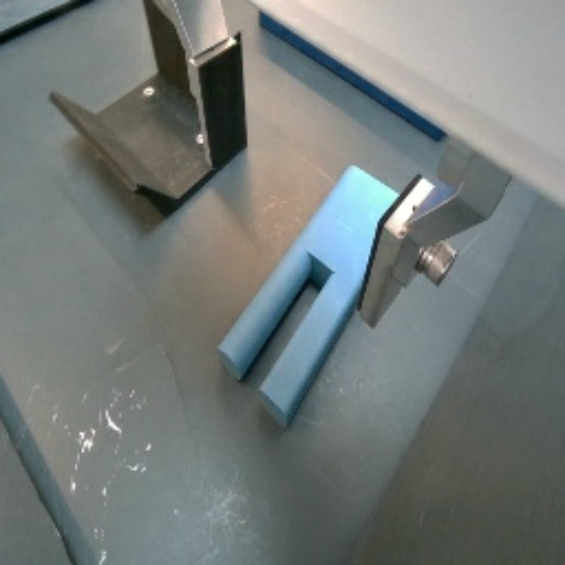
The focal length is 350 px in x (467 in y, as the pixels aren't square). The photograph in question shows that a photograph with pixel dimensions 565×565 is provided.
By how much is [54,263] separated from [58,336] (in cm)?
4.8

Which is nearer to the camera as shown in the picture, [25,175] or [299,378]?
[299,378]

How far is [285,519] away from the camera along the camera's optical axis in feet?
0.584

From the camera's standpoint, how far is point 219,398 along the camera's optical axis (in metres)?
0.206

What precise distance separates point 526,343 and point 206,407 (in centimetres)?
18.1

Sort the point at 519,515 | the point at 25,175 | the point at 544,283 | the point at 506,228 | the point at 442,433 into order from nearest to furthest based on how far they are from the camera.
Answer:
1. the point at 519,515
2. the point at 442,433
3. the point at 544,283
4. the point at 506,228
5. the point at 25,175

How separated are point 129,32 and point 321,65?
22.1cm

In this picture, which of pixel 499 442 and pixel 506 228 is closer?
pixel 499 442

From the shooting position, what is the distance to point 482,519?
140mm

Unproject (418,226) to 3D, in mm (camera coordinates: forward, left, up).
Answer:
(103, -43, 13)

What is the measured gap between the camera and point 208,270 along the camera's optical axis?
0.246 meters

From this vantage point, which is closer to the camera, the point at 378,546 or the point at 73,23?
the point at 378,546

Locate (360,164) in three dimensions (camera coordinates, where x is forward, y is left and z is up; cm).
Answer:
(29.5, -7.3, 7.6)

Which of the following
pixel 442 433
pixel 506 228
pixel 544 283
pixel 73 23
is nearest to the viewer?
pixel 442 433

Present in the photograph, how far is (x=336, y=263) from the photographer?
0.224 metres

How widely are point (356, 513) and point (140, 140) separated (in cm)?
27.0

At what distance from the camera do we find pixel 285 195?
278mm

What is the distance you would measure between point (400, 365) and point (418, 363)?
0.038ft

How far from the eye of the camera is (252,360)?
0.206m

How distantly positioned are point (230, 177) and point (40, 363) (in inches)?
6.60

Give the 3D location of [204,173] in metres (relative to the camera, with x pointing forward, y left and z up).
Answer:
(0.279, 0.058, 0.067)

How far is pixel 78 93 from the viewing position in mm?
337

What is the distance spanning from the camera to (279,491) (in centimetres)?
18.4
